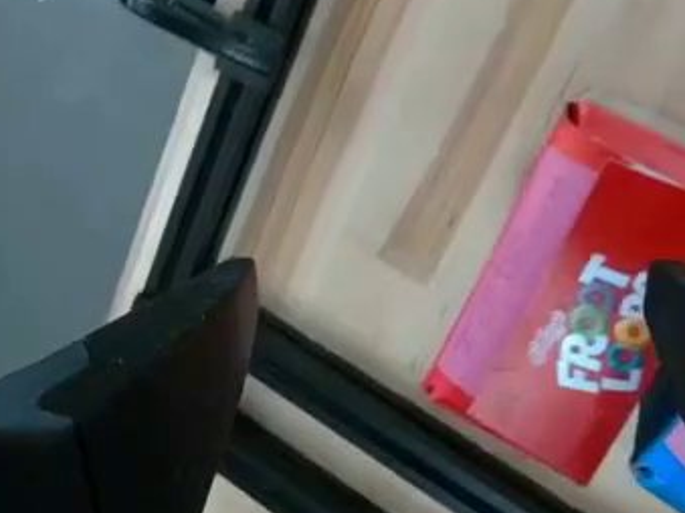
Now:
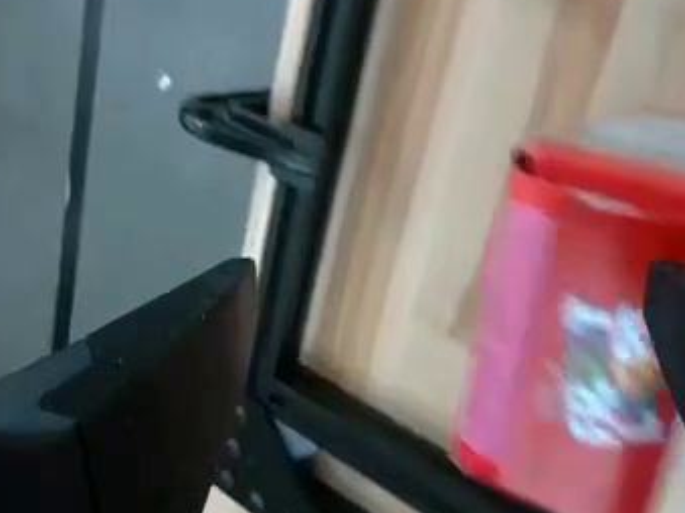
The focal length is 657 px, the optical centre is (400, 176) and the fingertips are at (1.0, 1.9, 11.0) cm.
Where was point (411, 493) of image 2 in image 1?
[335, 418]
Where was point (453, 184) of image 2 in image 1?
[406, 103]
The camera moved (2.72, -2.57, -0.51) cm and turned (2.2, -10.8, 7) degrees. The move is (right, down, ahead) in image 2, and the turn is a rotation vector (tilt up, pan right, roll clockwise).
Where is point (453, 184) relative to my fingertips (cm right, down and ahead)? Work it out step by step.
Match in image 1: (406, 103)
Lens distortion: small
Without the rotation = (406, 103) rotated by (-2.2, 10.8, -7) degrees = (523, 119)
Parallax in x = 523 - 453 = 70 px
Pixels from centre = 523 - 400 = 123 px
Depth = (focal length · move right - pixels from centre · move ahead) / parallax = (657 · 2.72 - 123 · (-0.51)) / 70 = (1787.04 - (-62.73)) / 70 = 1849.77 / 70 = 26.4 cm
Right of the camera = (x - centre x) · depth / focal length = (453 - 400) · 26.4 / 657 = 2.1 cm
Down from the camera = (y - centre y) · depth / focal length = (184 - 176) · 26.4 / 657 = 0.3 cm
From the fingertips = (right, down, depth) - fingertips = (2.1, 0.3, 26.4) - (1.0, 1.9, 11.0) = (1.1, -1.6, 15.4) cm
Would the fingertips close on that exact spot? no
